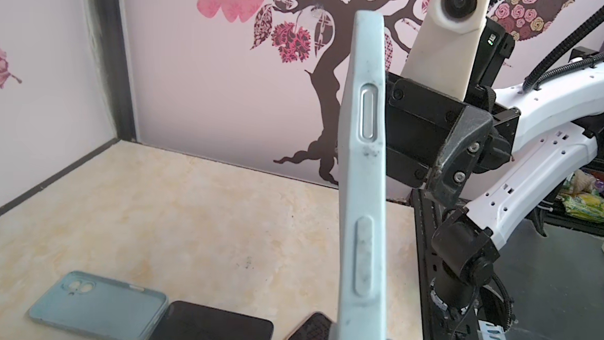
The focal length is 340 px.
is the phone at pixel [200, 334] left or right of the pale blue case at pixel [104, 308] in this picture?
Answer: right
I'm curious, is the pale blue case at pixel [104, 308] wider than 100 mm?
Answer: No.
